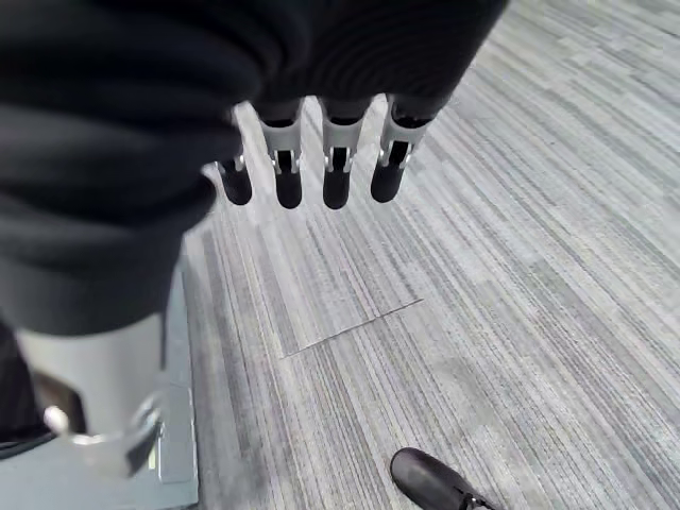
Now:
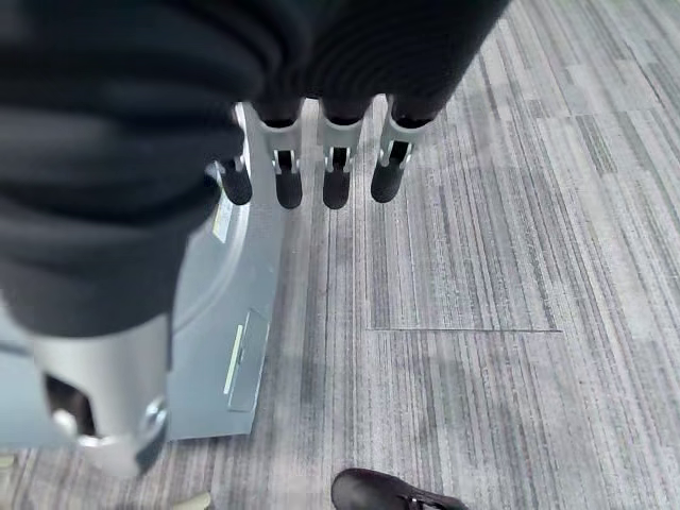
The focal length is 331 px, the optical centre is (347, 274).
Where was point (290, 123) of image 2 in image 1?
on the gripper
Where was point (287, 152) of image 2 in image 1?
on the gripper
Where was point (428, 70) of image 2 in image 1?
on the gripper
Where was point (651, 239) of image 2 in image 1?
on the gripper
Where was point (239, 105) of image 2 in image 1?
on the gripper
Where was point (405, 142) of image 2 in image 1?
on the gripper
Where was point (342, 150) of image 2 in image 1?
on the gripper
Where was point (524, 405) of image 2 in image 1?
on the gripper
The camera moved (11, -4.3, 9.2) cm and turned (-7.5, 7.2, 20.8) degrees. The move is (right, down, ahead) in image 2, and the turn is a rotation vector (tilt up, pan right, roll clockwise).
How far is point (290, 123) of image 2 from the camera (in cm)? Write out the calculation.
Match in image 1: it moves with the camera, so can't triangulate
Depth ≈ 11.9 cm
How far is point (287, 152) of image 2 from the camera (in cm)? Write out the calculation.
Match in image 1: it moves with the camera, so can't triangulate
Depth ≈ 13.6 cm
